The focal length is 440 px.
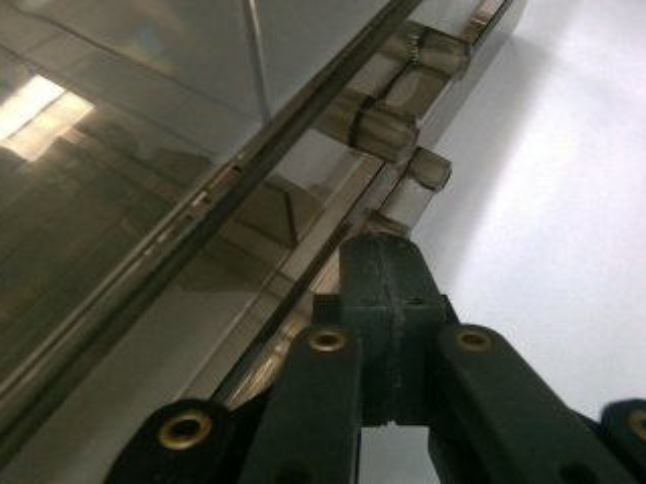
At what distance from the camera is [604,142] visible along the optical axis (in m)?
0.152

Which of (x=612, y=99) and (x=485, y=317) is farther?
(x=612, y=99)

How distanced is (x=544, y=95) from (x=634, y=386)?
0.348ft

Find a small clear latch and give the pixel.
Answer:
[414,170]

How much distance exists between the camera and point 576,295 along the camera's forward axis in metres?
0.124

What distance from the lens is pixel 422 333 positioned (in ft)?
0.217

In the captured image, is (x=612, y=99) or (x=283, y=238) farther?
(x=612, y=99)

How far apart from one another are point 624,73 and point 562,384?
0.133m

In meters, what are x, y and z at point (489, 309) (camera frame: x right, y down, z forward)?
(0.047, 0.019, 0.121)

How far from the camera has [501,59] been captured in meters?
0.171

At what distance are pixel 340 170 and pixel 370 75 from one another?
1.9cm

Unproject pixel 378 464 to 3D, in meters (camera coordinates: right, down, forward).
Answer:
(0.013, 0.052, 0.101)

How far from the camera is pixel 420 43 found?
9.0 centimetres

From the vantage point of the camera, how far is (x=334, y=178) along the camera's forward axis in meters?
0.086

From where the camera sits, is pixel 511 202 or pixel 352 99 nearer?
pixel 352 99

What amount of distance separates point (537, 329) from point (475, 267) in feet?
0.078

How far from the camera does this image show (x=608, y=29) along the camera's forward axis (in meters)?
0.183

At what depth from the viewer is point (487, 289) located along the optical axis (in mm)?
124
